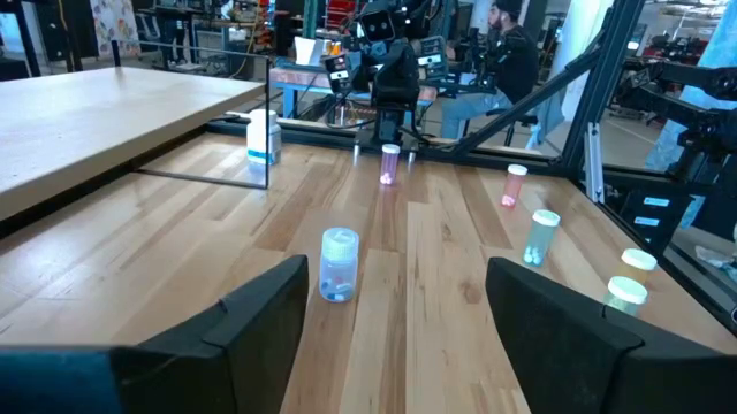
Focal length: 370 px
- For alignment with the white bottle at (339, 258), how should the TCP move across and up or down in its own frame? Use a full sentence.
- The sideways and vertical offset from the gripper's axis to the white bottle at (339, 258) is 38 mm to the left and 91 mm down.
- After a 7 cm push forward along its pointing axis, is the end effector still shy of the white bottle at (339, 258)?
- yes
